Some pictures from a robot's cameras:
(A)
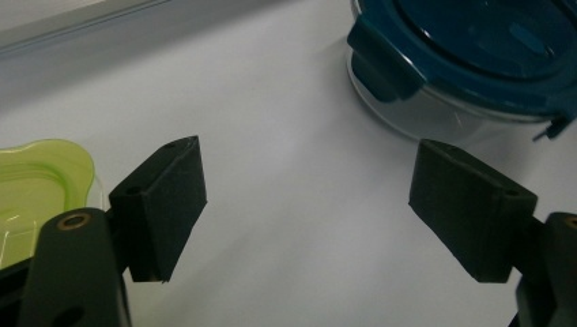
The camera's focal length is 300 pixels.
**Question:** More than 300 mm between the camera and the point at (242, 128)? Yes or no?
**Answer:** no

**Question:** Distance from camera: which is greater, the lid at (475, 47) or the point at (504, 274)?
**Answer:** lid at (475, 47)

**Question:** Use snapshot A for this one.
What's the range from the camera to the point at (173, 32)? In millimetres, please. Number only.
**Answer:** 214

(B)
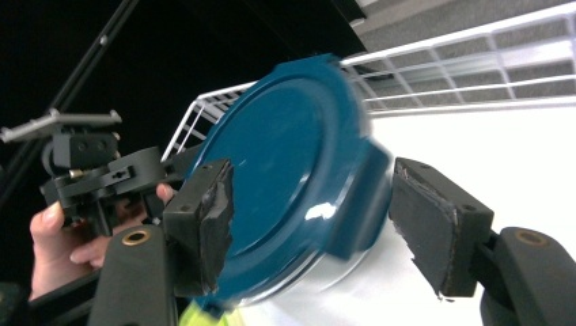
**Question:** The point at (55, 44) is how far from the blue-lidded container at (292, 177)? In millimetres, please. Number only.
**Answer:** 1147

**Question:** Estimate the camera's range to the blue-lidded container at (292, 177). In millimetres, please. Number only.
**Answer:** 140

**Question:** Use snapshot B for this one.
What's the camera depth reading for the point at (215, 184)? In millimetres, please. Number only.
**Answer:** 85

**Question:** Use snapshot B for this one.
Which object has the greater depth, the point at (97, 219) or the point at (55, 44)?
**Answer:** point at (55, 44)

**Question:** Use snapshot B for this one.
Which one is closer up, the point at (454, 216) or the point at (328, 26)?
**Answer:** point at (454, 216)

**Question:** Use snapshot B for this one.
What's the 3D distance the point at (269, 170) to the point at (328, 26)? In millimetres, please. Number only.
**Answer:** 1322

